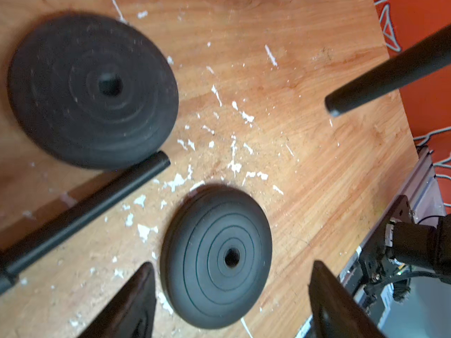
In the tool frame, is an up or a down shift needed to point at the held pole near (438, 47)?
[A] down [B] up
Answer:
B
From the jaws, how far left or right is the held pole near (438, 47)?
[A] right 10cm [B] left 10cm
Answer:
A
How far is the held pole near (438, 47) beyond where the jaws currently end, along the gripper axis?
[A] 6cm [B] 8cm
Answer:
A
